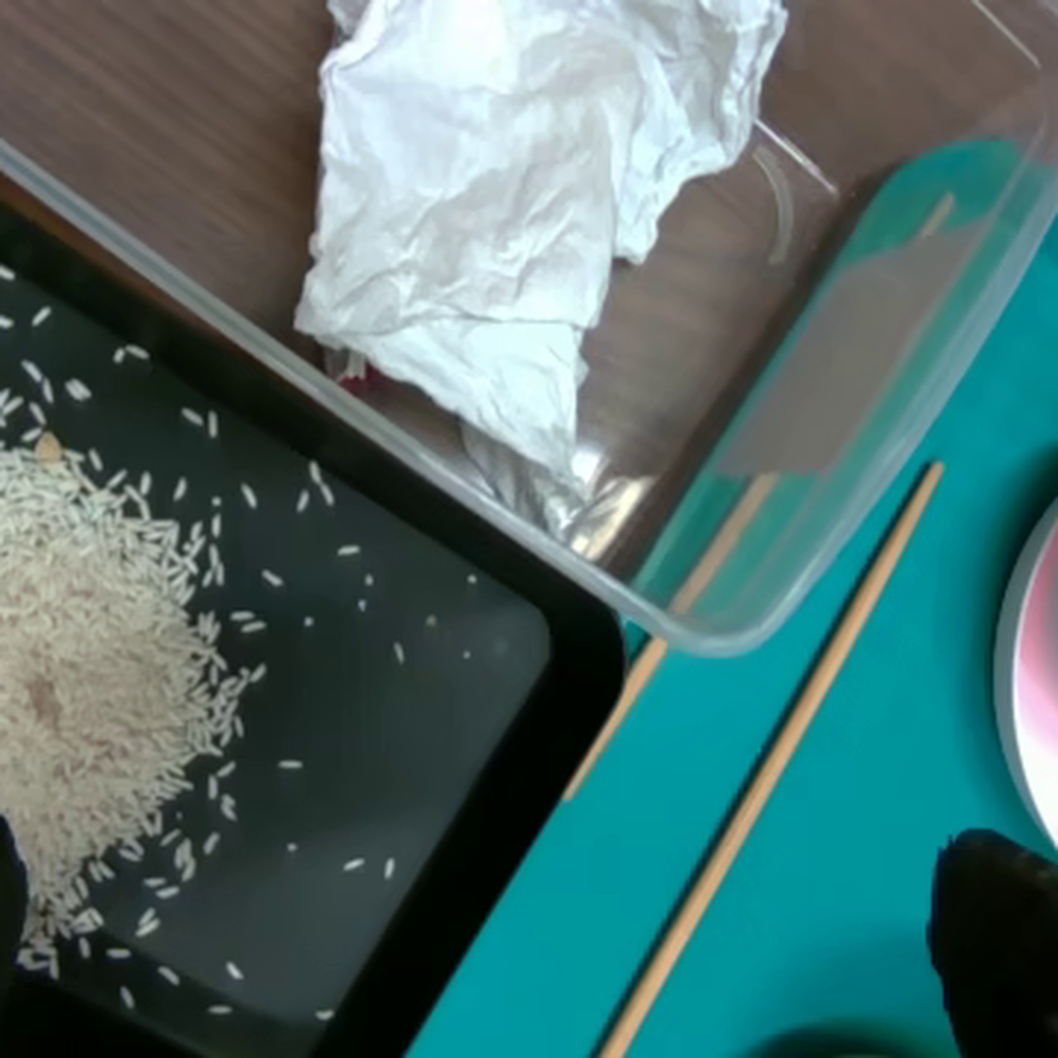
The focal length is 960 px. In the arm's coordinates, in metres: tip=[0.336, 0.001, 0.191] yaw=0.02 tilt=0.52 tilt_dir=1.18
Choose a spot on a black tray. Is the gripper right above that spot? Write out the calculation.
Black tray: at (436, 747)
Where the gripper would land: (340, 653)
Gap right in the image ≈ 0.028 m
Gap up in the image ≈ -0.030 m
Image right, in the arm's axes = (cos(yaw), sin(yaw)) = (cos(0.02), sin(0.02)) = (1.000, 0.020)
Image up, in the arm's axes = (-sin(yaw), cos(yaw)) = (-0.020, 1.000)
Move = gap right × image right + gap up × image up = 0.028 × (1.000, 0.020) + (-0.030) × (-0.020, 1.000) = (0.029, -0.029) m
Target = tip + move = (0.336, 0.001) + (0.029, -0.029) = (0.365, -0.028) m
Length of the move = √(0.029² + (-0.029)²) = 0.041 m
Lined up (within 0.02 m)? 0.041 ≥ 0.02, so no
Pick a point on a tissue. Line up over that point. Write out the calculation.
Tissue: at (527, 116)
Where the gripper would land: (340, 653)
Gap right in the image ≈ 0.044 m
Gap up in the image ≈ 0.145 m
Image right, in the arm's axes = (cos(yaw), sin(yaw)) = (cos(0.02), sin(0.02)) = (1.000, 0.020)
Image up, in the arm's axes = (-sin(yaw), cos(yaw)) = (-0.020, 1.000)
Move = gap right × image right + gap up × image up = 0.044 × (1.000, 0.020) + 0.145 × (-0.020, 1.000) = (0.041, 0.146) m
Target = tip + move = (0.336, 0.001) + (0.041, 0.146) = (0.377, 0.147) m
Length of the move = √(0.041² + 0.146²) = 0.152 m
Already lined up (within 0.02 m)? 0.152 ≥ 0.02, so no
